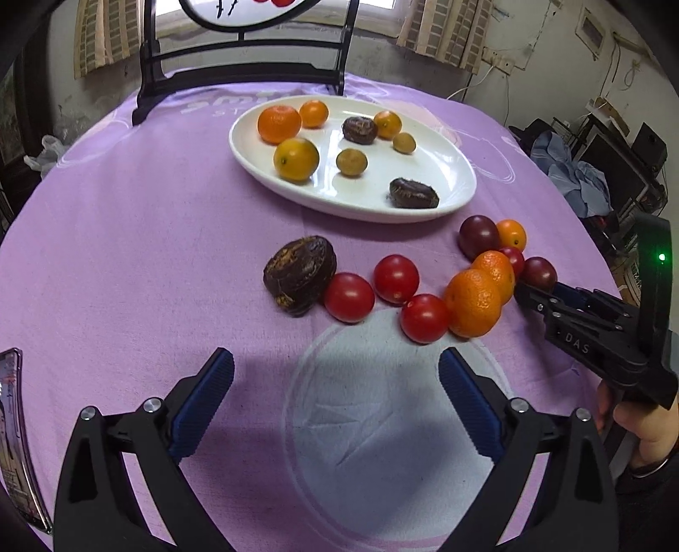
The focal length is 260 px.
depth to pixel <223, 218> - 19 cm
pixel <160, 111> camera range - 30 cm
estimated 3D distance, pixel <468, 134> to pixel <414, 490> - 50 cm
